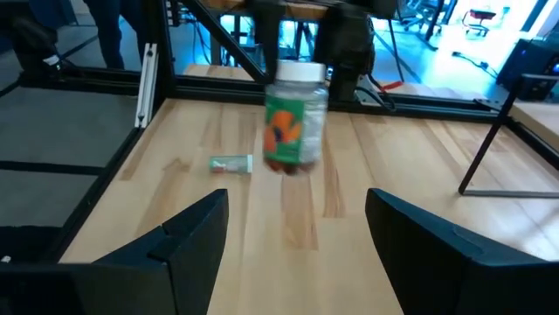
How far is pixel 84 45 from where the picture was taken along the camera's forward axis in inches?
112.39

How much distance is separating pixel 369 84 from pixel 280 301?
0.48 meters

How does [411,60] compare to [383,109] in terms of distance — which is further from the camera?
[411,60]

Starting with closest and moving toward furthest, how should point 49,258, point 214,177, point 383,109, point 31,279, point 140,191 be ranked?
point 31,279, point 49,258, point 140,191, point 214,177, point 383,109

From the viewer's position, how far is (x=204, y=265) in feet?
0.26

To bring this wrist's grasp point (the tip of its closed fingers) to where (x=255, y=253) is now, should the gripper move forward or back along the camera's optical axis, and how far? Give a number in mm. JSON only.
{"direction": "forward", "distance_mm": 207}

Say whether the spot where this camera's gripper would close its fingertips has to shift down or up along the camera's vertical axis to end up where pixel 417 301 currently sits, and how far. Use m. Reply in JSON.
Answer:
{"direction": "down", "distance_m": 0.022}

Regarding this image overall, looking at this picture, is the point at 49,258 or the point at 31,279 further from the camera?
the point at 49,258

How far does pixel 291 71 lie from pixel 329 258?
8.17 inches

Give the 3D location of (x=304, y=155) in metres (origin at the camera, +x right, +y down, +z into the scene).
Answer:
(0.027, 0.001, 0.290)

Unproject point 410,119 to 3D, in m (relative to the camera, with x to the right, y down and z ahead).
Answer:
(0.279, -0.073, 0.590)

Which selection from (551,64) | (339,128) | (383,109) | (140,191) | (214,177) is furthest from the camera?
(551,64)

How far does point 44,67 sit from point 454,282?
0.70 metres

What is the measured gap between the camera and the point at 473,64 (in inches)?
133.62

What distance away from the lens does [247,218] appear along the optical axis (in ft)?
1.16

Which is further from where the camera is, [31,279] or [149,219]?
[149,219]

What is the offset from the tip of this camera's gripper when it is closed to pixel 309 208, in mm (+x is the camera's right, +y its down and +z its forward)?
(32, 53, 266)

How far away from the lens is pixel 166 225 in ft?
0.24

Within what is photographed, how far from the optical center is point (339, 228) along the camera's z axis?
354 mm

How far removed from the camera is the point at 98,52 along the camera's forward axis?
108.07 inches

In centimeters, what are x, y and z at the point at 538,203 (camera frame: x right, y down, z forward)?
(39.3, 7.4, 42.2)

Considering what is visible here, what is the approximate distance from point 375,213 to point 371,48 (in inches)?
19.97

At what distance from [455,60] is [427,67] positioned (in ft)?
2.00

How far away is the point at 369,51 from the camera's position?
0.53 m

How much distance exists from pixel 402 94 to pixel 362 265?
457mm

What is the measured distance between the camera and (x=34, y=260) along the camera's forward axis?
28.0 cm

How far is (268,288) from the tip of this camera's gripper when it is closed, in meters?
0.21
